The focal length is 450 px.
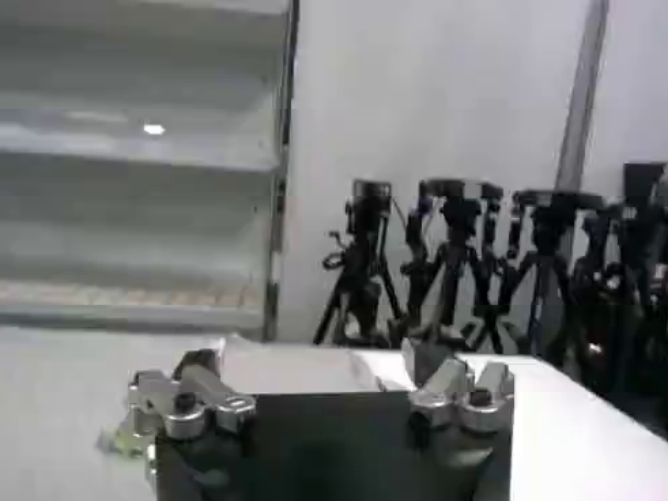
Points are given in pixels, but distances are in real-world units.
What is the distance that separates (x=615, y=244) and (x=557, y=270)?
263 mm

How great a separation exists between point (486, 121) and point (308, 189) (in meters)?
0.703

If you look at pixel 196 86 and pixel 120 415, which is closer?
pixel 120 415

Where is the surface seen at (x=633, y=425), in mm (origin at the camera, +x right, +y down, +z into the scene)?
(363, 212, 560)

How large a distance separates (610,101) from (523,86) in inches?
13.56

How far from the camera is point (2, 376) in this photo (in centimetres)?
50.6

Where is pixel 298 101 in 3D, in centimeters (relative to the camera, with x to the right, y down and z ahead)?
(-12.1, -50.0, 152.1)

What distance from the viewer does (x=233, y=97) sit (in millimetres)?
1382

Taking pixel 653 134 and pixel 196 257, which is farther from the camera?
pixel 653 134

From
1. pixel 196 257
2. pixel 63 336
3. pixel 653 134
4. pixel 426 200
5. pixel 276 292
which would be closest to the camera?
pixel 63 336

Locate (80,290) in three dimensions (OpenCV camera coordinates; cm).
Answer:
(-63.4, 10.0, 108.6)

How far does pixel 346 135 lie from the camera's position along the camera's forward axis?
1578 millimetres

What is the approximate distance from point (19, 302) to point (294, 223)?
33.41 inches

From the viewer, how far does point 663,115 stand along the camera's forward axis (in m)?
1.767

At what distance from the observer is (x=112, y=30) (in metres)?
1.235

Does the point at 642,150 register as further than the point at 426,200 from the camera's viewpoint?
Yes

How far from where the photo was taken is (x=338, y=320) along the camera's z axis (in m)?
1.169

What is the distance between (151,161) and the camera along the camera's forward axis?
1.000 metres

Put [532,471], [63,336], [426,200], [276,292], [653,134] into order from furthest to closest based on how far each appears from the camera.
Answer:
1. [653,134]
2. [426,200]
3. [276,292]
4. [63,336]
5. [532,471]

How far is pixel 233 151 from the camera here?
1.040 m

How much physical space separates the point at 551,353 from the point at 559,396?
75.6cm

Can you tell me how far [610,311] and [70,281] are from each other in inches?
59.24

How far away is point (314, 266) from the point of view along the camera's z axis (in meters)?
1.594
